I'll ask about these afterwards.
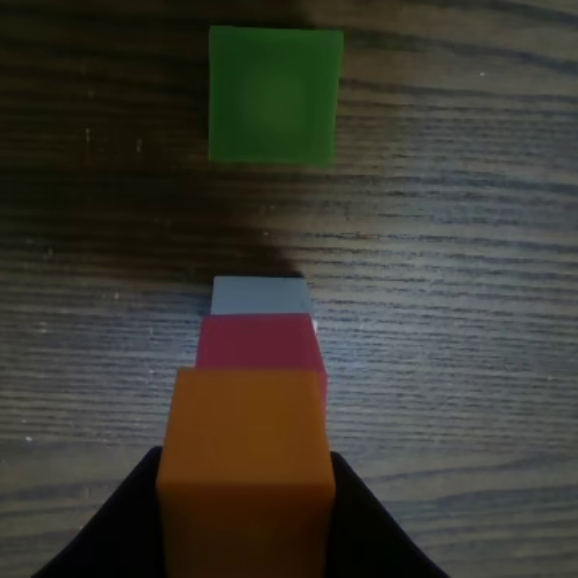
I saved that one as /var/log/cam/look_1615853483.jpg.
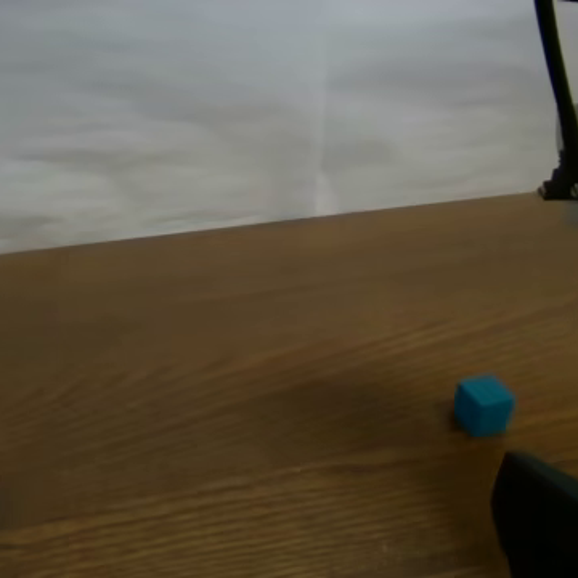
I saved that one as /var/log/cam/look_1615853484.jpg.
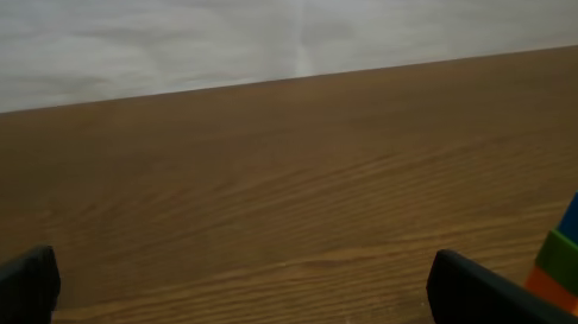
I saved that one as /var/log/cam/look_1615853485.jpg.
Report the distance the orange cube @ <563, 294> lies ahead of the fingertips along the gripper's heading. 3.7 inches
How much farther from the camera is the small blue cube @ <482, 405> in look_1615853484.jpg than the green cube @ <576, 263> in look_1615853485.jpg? 4.8 inches
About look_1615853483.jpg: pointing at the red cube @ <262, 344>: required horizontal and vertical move right by 0.1 inches, up by 0.5 inches
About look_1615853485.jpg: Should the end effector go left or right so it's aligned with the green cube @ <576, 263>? right
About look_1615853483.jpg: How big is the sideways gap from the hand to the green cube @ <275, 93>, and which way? right by 0.2 inches
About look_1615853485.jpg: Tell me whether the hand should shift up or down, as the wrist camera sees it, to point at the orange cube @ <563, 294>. down
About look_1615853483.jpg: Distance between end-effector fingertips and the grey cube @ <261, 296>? 2.2 inches
